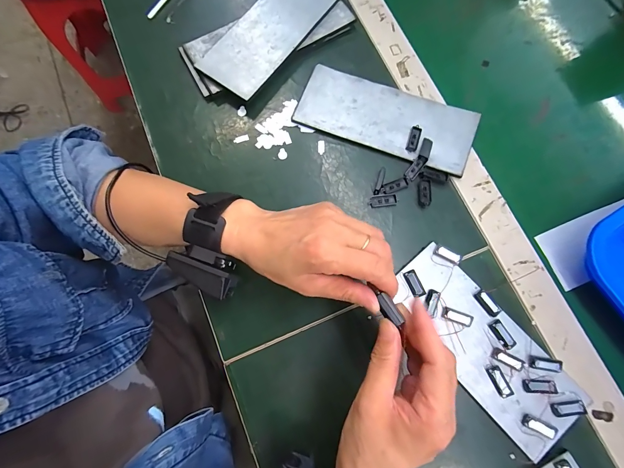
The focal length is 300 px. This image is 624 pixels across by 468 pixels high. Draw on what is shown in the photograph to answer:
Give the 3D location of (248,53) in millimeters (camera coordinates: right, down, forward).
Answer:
(-75, -215, 357)

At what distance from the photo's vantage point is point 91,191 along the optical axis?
0.280m

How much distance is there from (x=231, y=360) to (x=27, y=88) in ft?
5.211

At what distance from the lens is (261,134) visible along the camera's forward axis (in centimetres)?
35.2

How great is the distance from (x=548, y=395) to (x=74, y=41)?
5.621 ft

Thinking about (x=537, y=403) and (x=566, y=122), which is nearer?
(x=537, y=403)

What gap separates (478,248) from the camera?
1.049ft

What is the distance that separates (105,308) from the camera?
0.264 meters

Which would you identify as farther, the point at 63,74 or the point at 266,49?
the point at 63,74

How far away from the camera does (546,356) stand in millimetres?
286

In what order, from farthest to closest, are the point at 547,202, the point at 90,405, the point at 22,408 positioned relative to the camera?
the point at 547,202 > the point at 90,405 > the point at 22,408

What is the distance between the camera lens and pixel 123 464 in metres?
0.231

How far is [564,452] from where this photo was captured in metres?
0.270

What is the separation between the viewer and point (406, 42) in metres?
0.380

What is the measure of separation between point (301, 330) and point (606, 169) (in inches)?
15.27

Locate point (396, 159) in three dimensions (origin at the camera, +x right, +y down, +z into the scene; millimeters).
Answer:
(96, -84, 340)

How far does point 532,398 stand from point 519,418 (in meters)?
0.022

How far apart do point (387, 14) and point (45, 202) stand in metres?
0.433

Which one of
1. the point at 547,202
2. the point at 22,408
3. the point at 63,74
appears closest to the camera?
the point at 22,408

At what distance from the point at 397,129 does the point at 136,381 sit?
37.3 centimetres

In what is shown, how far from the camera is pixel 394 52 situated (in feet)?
1.230

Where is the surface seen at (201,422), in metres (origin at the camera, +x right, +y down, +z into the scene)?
(-0.109, 0.187, 0.297)

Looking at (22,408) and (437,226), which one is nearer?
(22,408)
